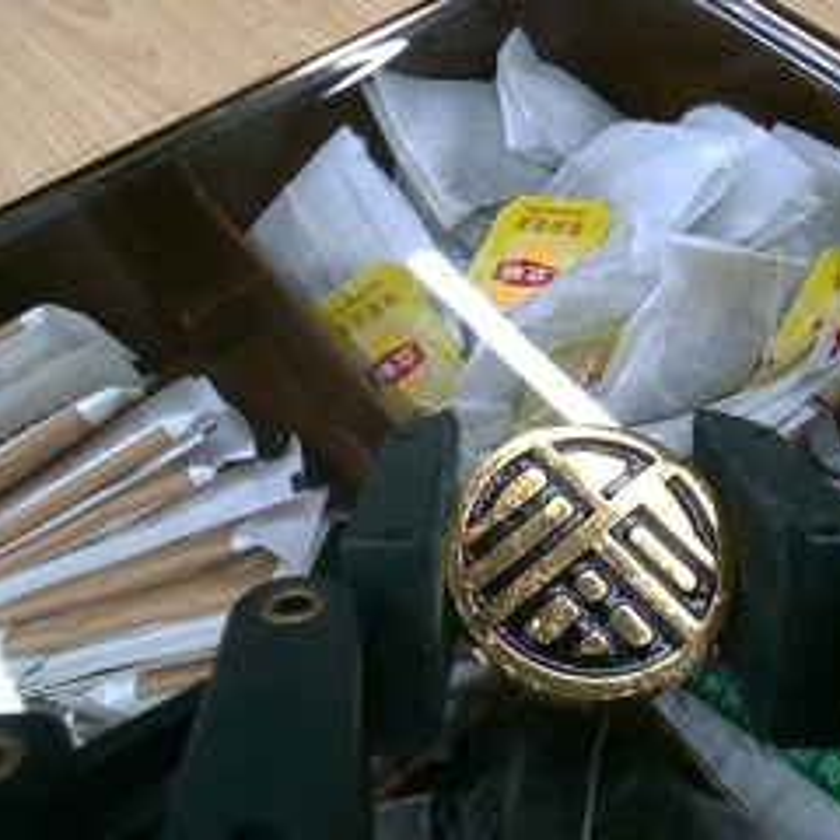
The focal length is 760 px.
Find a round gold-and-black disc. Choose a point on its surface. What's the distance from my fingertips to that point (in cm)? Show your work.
Where the fingertips would meet: at (569, 478), depth ~ 11.2 cm
Round gold-and-black disc: at (586, 551), depth ~ 7.4 cm
Forward = object depth - fingertip depth = 7.4 - 11.2 = -3.8 cm
Right of the fingertips ~ -0.1 cm
Down from the fingertips ~ 0.4 cm
Straight-line distance = sqrt(forward**2 + right**2 + down**2) = sqrt((-3.8)**2 + (-0.1)**2 + 0.4**2) = 3.8 cm
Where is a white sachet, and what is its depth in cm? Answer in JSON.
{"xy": [554, 113], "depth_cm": 18.5}
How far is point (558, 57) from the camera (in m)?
0.199
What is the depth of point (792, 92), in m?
0.176
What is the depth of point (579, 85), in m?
0.198
